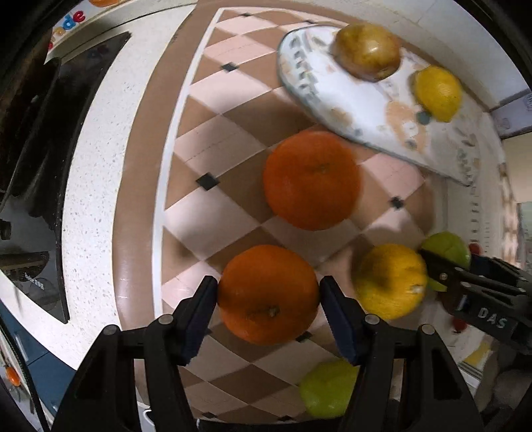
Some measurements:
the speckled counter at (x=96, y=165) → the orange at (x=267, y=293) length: 197 mm
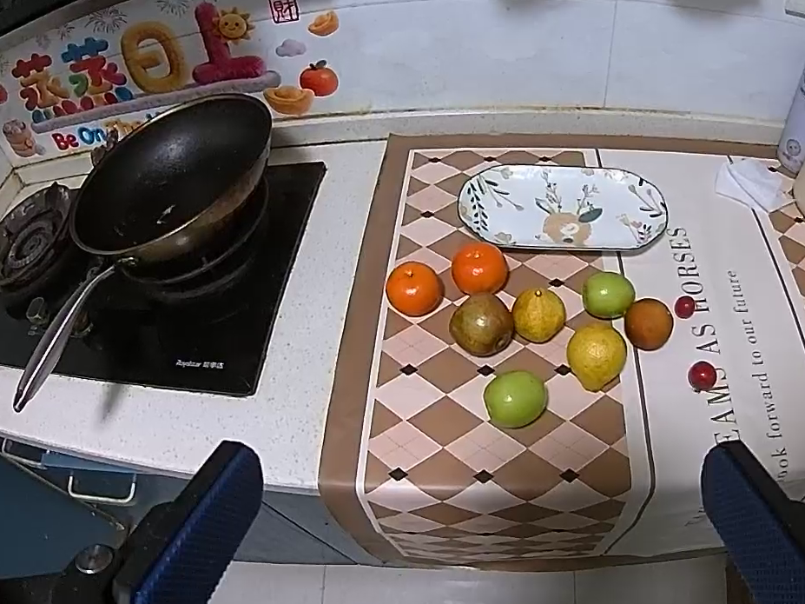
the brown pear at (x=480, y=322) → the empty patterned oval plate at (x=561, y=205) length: 252 mm
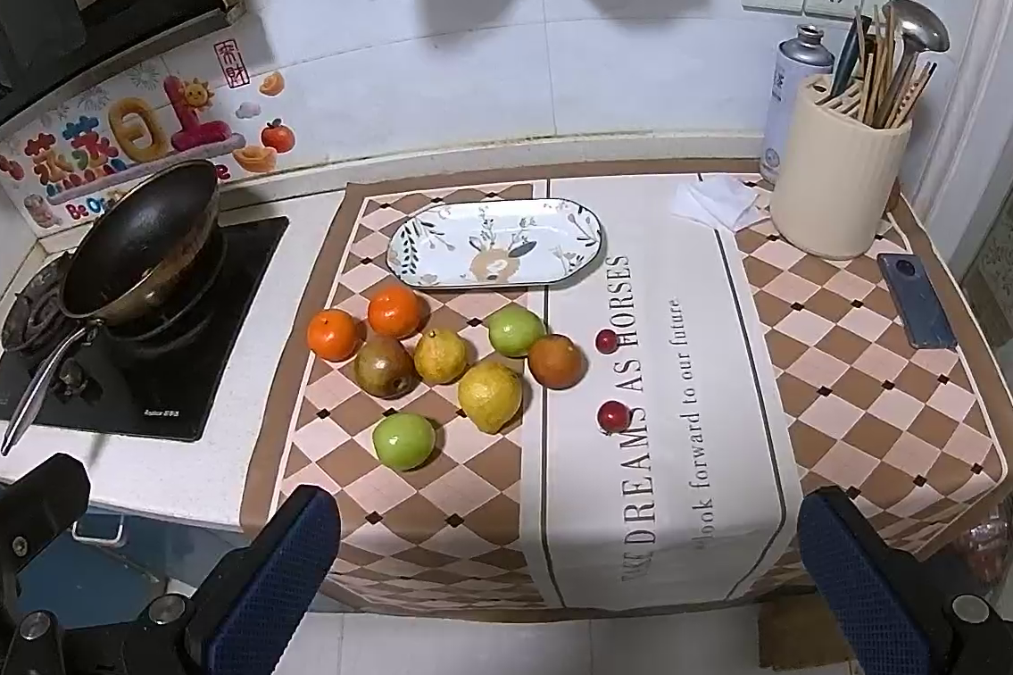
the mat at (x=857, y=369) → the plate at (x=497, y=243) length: 478 mm
